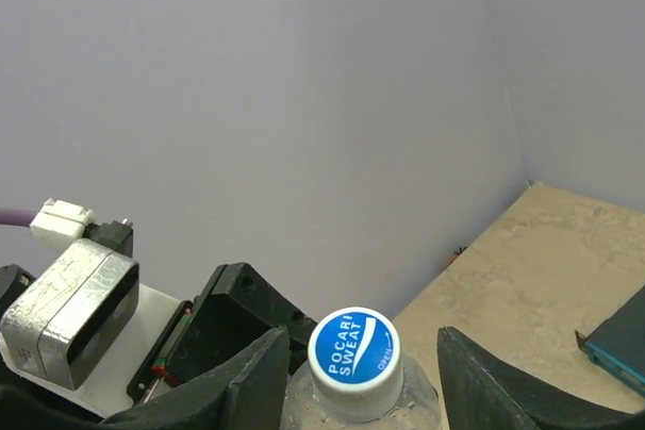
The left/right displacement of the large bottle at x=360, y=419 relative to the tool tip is 1 millimetre left.
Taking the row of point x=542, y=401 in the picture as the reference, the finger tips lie above it.
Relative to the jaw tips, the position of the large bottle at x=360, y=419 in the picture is lower.
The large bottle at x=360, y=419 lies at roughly 150 millimetres from the camera.
